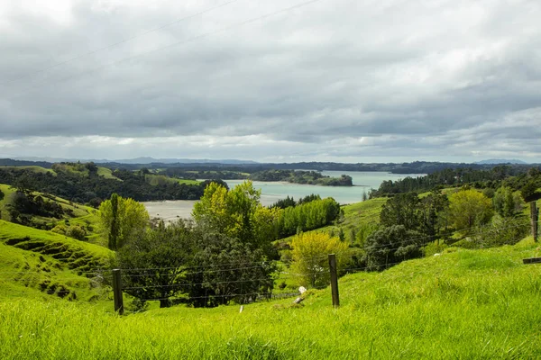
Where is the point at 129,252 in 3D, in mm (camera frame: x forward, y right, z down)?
(35062, -13994, 7198)

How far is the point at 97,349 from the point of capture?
12.9ft

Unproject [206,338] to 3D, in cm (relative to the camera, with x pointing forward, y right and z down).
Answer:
(427, -78, 192)

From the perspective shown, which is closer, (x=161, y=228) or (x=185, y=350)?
(x=185, y=350)

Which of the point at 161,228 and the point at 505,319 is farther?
the point at 161,228

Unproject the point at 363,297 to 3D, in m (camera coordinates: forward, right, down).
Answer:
(7.23, 1.91, 2.41)

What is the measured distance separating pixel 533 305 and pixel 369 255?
4913 cm

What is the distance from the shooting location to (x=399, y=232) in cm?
5397

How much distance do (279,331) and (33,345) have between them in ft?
9.72

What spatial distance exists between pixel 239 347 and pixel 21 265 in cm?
5489

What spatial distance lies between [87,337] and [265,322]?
9.10 ft

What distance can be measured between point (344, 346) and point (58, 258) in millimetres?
62927

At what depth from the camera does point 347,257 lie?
60.8m

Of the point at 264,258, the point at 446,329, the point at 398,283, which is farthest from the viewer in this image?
the point at 264,258

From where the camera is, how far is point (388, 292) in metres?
7.13

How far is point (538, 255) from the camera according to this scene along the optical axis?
478 inches

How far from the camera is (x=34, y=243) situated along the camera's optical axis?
57.0 metres

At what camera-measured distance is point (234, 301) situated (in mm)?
32062

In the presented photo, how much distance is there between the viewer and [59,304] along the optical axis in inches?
254

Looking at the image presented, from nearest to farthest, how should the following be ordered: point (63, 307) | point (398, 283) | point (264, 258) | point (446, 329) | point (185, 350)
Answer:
point (185, 350) → point (446, 329) → point (63, 307) → point (398, 283) → point (264, 258)

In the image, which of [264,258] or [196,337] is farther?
[264,258]

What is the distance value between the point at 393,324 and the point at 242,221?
135 feet

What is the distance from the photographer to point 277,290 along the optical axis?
2041 inches
